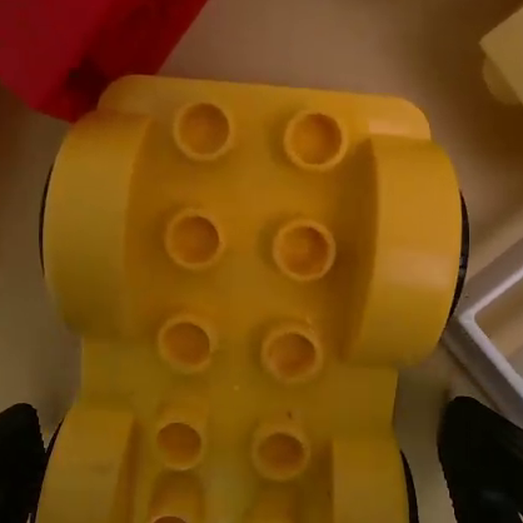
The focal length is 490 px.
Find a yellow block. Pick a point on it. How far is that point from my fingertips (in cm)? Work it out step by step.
Where the fingertips would meet: at (242, 429), depth ~ 9.5 cm
Yellow block: at (252, 240), depth ~ 7.2 cm
Ahead = object depth - fingertip depth = 7.2 - 9.5 = -2.3 cm
Right of the fingertips ~ 0.1 cm
Down from the fingertips ~ -3.6 cm
Total distance = sqrt(ahead**2 + right**2 + down**2) = sqrt((-2.3)**2 + 0.1**2 + (-3.6)**2) = 4.3 cm
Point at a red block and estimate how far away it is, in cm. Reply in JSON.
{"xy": [60, 21], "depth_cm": 6.3}
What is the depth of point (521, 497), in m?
0.07
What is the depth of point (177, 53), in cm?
9.2
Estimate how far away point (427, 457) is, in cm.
10.0
